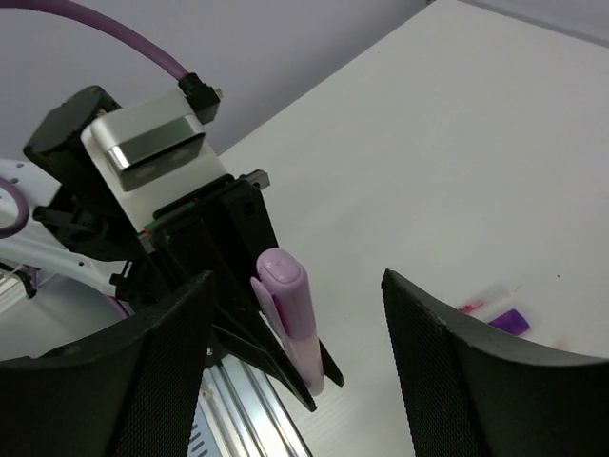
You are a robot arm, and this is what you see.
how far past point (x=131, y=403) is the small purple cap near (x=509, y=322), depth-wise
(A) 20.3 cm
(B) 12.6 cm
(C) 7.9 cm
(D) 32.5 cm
D

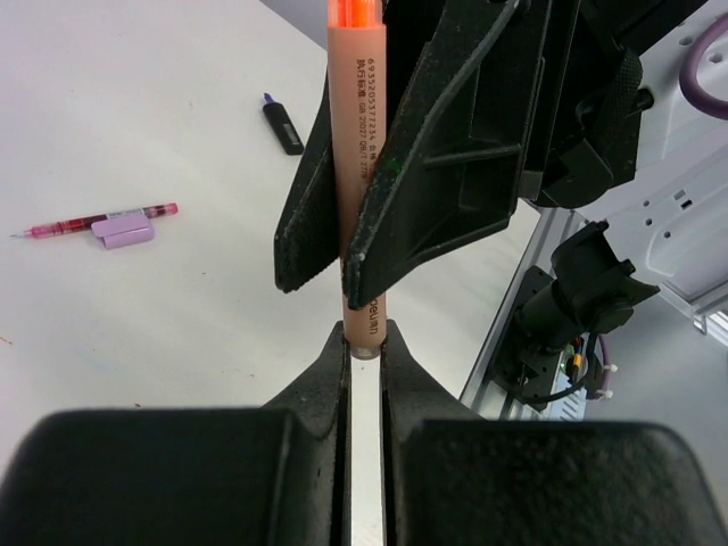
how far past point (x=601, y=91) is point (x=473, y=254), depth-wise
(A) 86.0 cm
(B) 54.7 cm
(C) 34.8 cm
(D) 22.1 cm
C

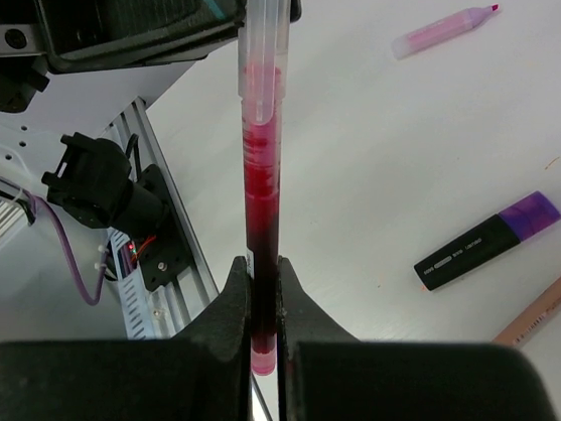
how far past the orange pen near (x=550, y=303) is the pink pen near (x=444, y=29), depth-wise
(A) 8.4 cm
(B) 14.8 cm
B

